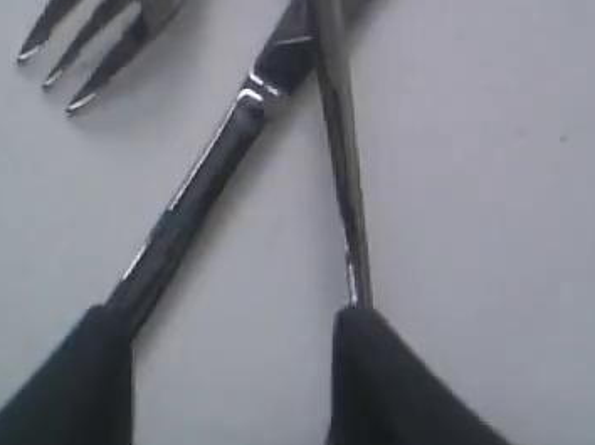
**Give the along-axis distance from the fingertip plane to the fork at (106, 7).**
About 98 mm, forward only.

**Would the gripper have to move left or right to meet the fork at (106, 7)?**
Left, as far as I can tell.

